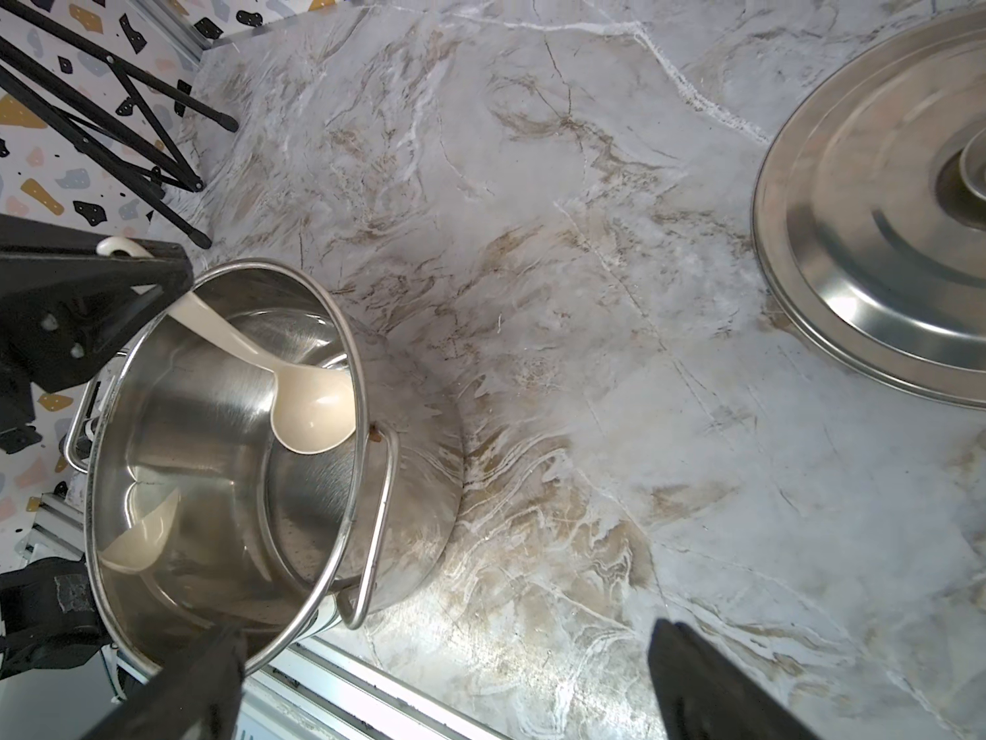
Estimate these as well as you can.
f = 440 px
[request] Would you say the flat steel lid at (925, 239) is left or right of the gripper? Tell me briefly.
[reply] Confirmed: right.
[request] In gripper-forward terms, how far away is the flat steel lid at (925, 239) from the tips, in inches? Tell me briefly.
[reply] 9.3 inches.
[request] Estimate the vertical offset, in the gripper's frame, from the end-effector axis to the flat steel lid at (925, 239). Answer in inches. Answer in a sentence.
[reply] Move the gripper 1.7 inches up.
